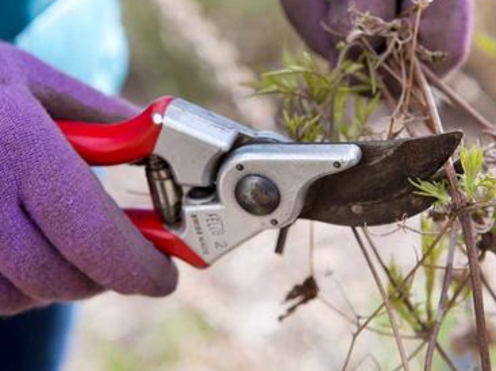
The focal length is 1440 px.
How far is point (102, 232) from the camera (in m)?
0.596
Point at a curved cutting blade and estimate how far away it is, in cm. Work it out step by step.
Position in the image: (380, 182)
Edge pixels: (300, 217), (461, 138)
Size in the image = √((461 − 300)² + (217 − 138)²) = 179 px
Real size ≈ 7.1 cm
Distance = focal length × real size / size in the image = 1440 × 7.1 / 179 = 57.1 cm
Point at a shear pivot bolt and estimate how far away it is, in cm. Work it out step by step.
Position in the image: (257, 194)
Edge pixels: (237, 184), (277, 205)
Size in the image = √((277 − 237)² + (205 − 184)²) = 45 px
Real size ≈ 1.9 cm
Distance = focal length × real size / size in the image = 1440 × 1.9 / 45 = 60.8 cm
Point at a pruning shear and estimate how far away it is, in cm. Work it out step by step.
Position in the image: (252, 178)
Edge pixels: (69, 142), (426, 178)
Size in the image = √((426 − 69)² + (178 − 142)²) = 359 px
Real size ≈ 14.8 cm
Distance = focal length × real size / size in the image = 1440 × 14.8 / 359 = 59.4 cm
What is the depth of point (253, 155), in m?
0.585
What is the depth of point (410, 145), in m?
0.544
